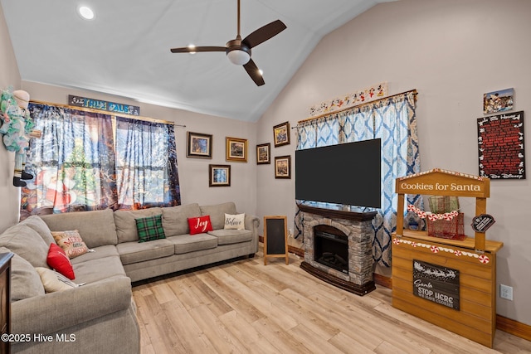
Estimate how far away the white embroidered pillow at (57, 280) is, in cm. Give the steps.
Edge pixels: (35, 267), (75, 287)
Actual span: about 30.4 cm
Span in pixels = sqrt((75 - 35)^2 + (287 - 267)^2) = 45 px
Focal length: about 230 px
Depth = focal length * actual span / span in pixels = 230 * 30.4 / 45 = 155.4 cm
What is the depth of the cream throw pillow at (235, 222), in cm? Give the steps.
Edge pixels: (224, 221), (244, 221)
Actual span: about 36.3 cm
Span in pixels = 244 - 224 = 20 px
Depth = focal length * actual span / span in pixels = 230 * 36.3 / 20 = 417.4 cm
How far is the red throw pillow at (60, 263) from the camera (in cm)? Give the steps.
Edge pixels: (48, 248), (74, 279)
Actual span: about 35.9 cm
Span in pixels = sqrt((74 - 48)^2 + (279 - 248)^2) = 40 px
Depth = focal length * actual span / span in pixels = 230 * 35.9 / 40 = 206.4 cm
